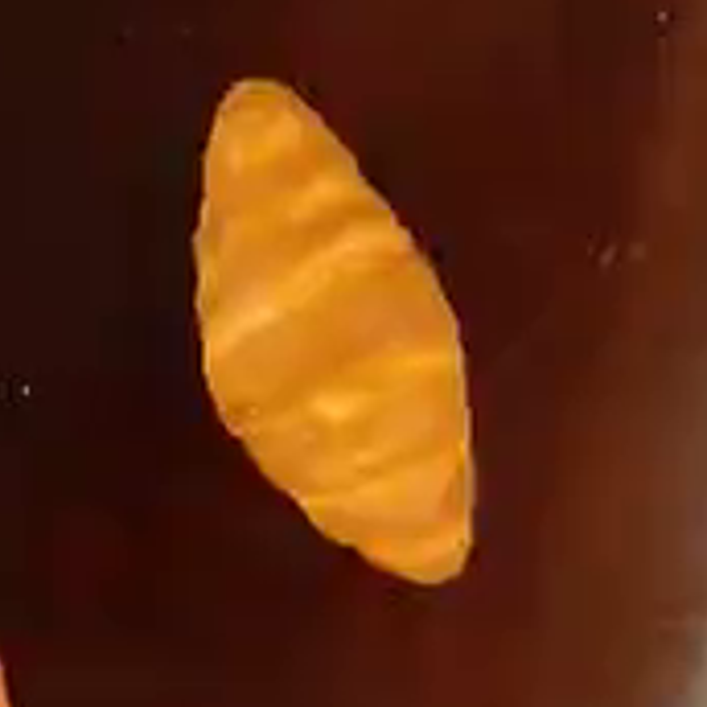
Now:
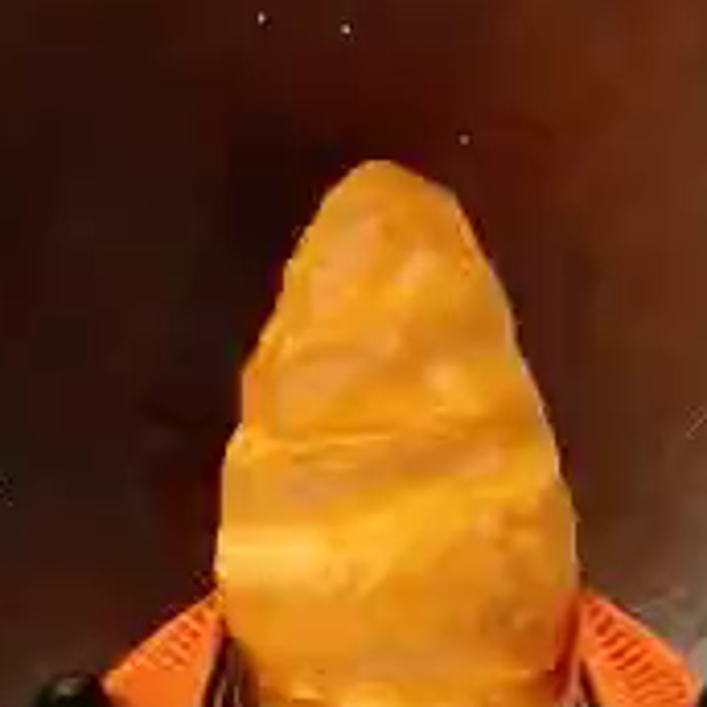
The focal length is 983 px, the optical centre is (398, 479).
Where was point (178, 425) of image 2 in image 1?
[145, 317]
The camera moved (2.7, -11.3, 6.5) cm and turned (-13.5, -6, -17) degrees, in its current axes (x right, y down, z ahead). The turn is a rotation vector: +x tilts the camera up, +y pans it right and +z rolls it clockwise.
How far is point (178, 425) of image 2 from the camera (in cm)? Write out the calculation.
Same point in image 1: (145, 317)
Lens distortion: small
With the camera's turn undone = (145, 317) rotated by (13.5, 6, 17) degrees = (333, 16)
Shift in y = 16 - 425 = -409 px
Pixels from centre = 16 - 479 = -463 px
Depth = (focal length * move down - pixels from centre * move ahead) / shift = (983 * (-11.3) - (-463) * 6.5) / (-409) = (-11107.9 - (-3009.5)) / (-409) = -8098.4 / (-409) = 19.8 cm
